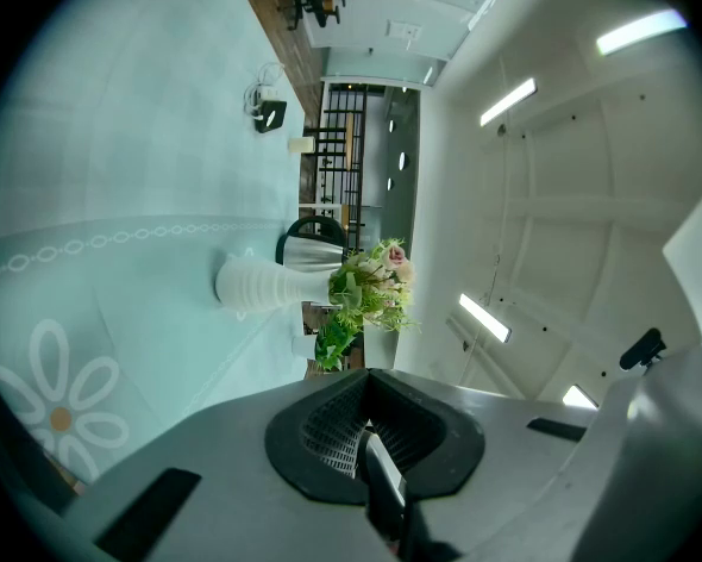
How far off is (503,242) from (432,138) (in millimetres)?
2586

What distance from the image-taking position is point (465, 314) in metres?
3.456

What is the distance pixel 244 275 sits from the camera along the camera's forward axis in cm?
26.2

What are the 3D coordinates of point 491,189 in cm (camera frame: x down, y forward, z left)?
(-186.1, 279.3, -281.3)

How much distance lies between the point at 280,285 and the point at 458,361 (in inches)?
174.69

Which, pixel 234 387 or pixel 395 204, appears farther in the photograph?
pixel 395 204

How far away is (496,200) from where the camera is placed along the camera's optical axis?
271.5cm

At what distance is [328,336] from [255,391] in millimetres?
329

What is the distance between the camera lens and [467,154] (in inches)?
114.94

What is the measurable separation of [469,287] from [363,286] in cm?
415.5

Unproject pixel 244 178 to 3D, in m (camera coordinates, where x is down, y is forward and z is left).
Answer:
(-0.211, 0.317, 0.222)

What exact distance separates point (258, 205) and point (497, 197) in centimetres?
408.3

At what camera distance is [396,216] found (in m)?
4.667

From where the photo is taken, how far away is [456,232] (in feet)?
11.431

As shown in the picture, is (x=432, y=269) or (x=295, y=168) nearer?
(x=295, y=168)

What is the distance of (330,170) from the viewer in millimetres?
3452

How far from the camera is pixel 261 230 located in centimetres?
41.7

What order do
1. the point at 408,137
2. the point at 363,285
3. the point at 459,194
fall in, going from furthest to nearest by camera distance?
the point at 408,137
the point at 459,194
the point at 363,285

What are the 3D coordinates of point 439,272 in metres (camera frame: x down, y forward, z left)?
(-0.206, 3.822, -2.018)

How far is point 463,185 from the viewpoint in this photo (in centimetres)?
315.3

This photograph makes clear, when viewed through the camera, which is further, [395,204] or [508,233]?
[395,204]

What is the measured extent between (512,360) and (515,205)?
263.8 centimetres

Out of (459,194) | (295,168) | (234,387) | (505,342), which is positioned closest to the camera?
(234,387)
